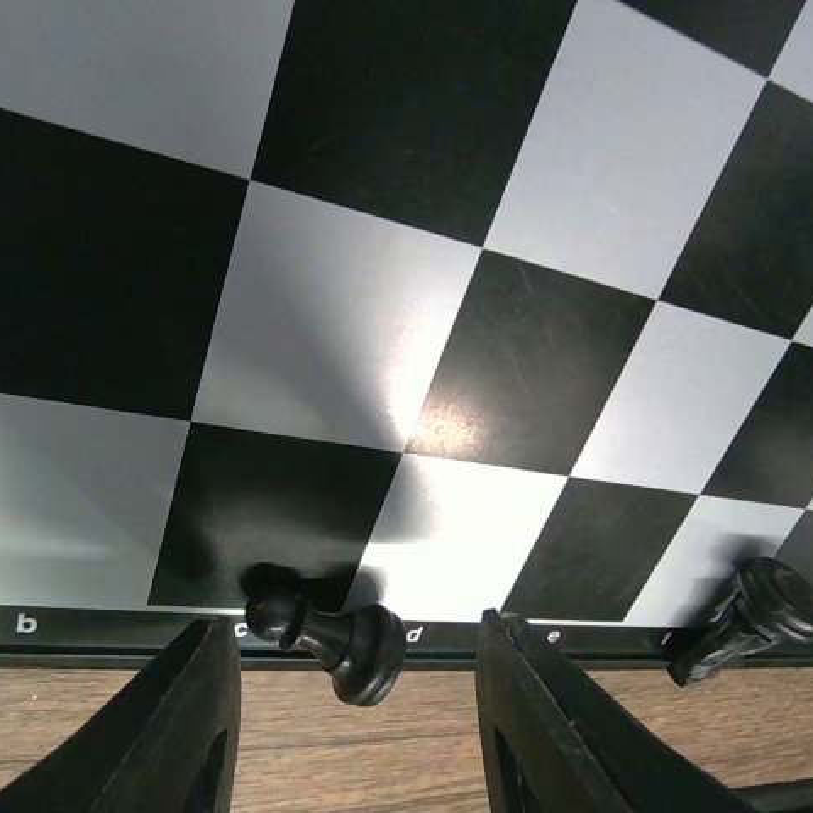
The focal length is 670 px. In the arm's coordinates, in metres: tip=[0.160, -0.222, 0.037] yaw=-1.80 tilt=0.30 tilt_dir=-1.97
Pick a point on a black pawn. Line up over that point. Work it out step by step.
Black pawn: pixel (358, 644)
Where the gripper would land: (347, 622)
Gap right in the image ≈ 0.002 m
Gap up in the image ≈ -0.003 m
Image right, in the arm's axes = (cos(yaw), sin(yaw)) = (cos(-1.80), sin(-1.80)) = (-0.227, -0.974)
Image up, in the arm's axes = (-sin(yaw), cos(yaw)) = (0.974, -0.227)
Move = gap right * image right + gap up * image up = 0.002 * (-0.227, -0.974) + (-0.003) * (0.974, -0.227) = (-0.003, -0.001) m
New position = tip + move = (0.160, -0.222) + (-0.003, -0.001) = (0.157, -0.223) m
Length of the move = sqrt((-0.003)^2 + (-0.001)^2) = 0.003 m
Already lined up (within 0.02 m)? 0.003 < 0.02, so yes
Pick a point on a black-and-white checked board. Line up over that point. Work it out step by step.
Black-and-white checked board: pixel (447, 309)
Where the gripper would land: (347, 622)
Gap right in the image ≈ 0.017 m
Gap up in the image ≈ 0.045 m
Image right, in the arm's axes = (cos(yaw), sin(yaw)) = (cos(-1.80), sin(-1.80)) = (-0.227, -0.974)
Image up, in the arm's axes = (-sin(yaw), cos(yaw)) = (0.974, -0.227)
Move = gap right * image right + gap up * image up = 0.017 * (-0.227, -0.974) + 0.045 * (0.974, -0.227) = (0.040, -0.027) m
New position = tip + move = (0.160, -0.222) + (0.040, -0.027) = (0.200, -0.249) m
Length of the move = sqrt(0.040^2 + (-0.027)^2) = 0.048 m
Already lined up (within 0.02 m)? 0.048 >= 0.02, so no
